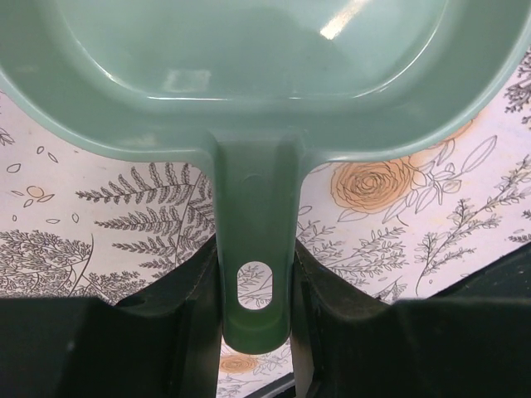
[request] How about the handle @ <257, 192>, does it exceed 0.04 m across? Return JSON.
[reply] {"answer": false}
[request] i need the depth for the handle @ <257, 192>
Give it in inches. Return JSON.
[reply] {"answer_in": 3.9}
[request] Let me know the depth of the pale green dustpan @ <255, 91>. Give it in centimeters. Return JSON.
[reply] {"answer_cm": 11.6}
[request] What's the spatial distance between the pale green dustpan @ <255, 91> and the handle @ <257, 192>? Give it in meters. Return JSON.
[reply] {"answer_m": 0.041}
